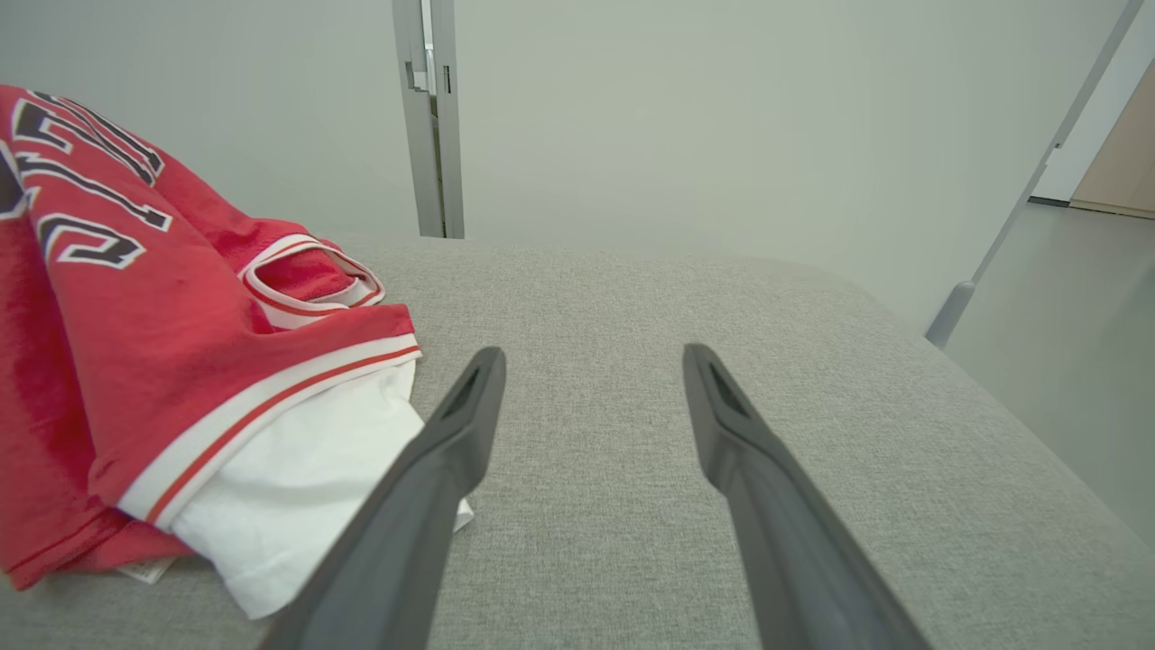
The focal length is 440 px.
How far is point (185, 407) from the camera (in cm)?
15.7
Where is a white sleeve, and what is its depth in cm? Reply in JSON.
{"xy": [299, 488], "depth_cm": 16.8}
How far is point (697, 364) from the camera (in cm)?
9.8
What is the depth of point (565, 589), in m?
0.180
